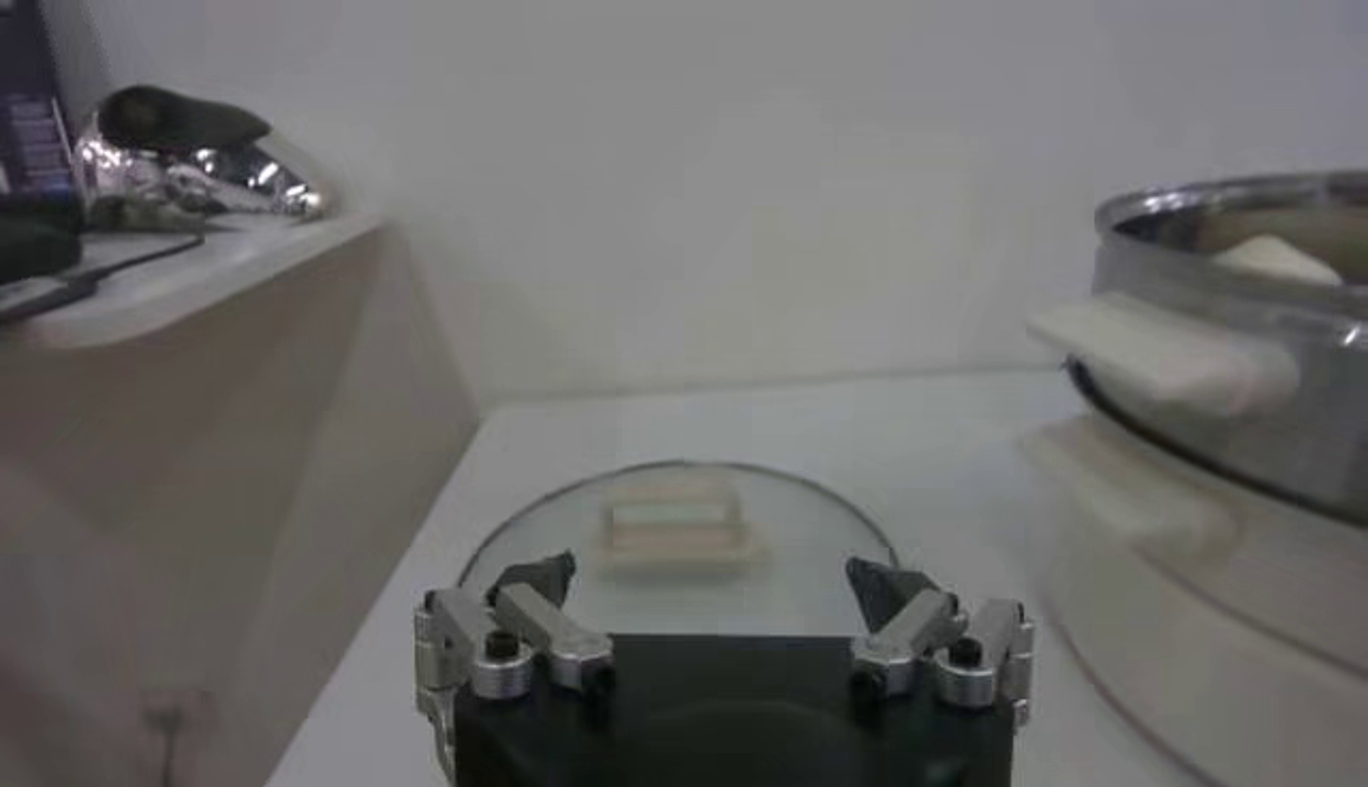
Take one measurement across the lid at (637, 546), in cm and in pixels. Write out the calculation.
Real size ≈ 27.8 cm
Edge pixels: (487, 544), (893, 552)
Apparent size = sqrt((893 - 487)^2 + (552 - 544)^2) = 406 px
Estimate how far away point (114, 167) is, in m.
0.559
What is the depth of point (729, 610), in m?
0.422
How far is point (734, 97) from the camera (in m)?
0.605
